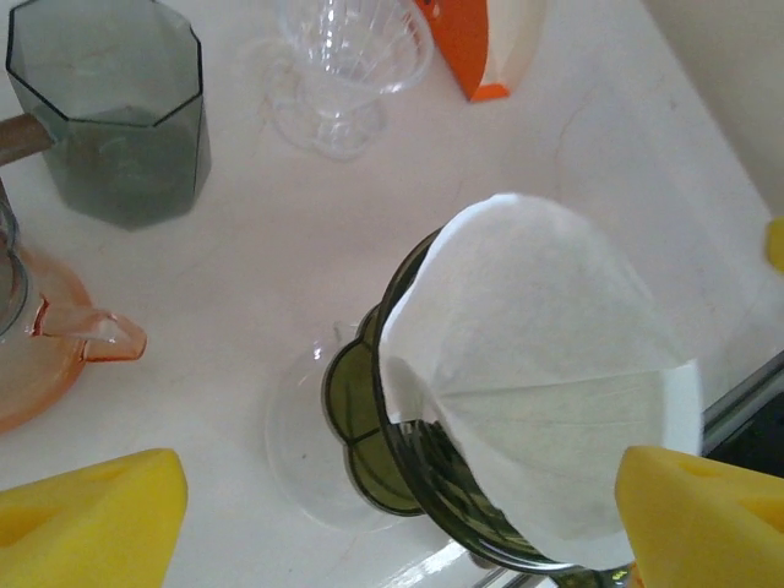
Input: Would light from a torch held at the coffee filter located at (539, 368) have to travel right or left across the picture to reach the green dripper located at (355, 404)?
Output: Left
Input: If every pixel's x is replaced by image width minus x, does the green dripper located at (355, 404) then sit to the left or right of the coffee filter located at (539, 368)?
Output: Right
